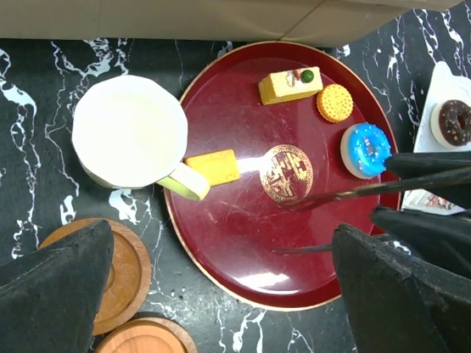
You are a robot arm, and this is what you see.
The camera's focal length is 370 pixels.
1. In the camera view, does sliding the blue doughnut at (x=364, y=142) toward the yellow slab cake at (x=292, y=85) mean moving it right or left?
Left
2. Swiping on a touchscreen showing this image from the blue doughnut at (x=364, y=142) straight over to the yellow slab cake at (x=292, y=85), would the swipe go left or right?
Left
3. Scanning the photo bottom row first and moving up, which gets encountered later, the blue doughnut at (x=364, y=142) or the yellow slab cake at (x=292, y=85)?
The yellow slab cake
